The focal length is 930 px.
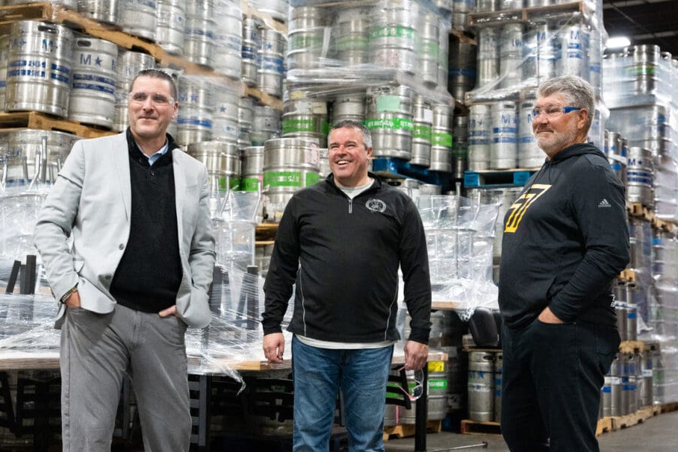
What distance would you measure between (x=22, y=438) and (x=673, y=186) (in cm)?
706

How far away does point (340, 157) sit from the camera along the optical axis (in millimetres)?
3386

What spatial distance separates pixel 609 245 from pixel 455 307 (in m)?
3.86

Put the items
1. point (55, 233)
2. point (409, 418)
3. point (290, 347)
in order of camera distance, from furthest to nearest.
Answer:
point (409, 418), point (290, 347), point (55, 233)

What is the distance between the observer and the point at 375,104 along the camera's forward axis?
284 inches

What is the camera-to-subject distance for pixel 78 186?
2953 mm

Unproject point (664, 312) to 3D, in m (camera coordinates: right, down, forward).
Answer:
(3.33, 0.88, 9.51)

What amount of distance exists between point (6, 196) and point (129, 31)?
5.53 feet

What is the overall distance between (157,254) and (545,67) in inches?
212

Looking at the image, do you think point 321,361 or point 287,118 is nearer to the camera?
point 321,361

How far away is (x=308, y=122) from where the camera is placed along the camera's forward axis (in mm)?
7553

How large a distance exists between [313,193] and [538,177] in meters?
0.83

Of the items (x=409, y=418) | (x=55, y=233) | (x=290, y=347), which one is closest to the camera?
(x=55, y=233)

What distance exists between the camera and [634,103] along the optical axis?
929 centimetres

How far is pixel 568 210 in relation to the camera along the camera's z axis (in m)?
2.93

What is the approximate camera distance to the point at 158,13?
6875 millimetres

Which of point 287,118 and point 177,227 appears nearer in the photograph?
point 177,227

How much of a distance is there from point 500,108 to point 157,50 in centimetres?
284

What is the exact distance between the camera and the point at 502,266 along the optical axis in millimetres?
3127

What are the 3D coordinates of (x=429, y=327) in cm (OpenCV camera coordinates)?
(34, 38, 349)

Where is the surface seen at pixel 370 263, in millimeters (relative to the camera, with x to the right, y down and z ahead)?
(114, 135, 3340)

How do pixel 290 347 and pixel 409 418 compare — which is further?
pixel 409 418

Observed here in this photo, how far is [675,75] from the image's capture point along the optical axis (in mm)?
9743
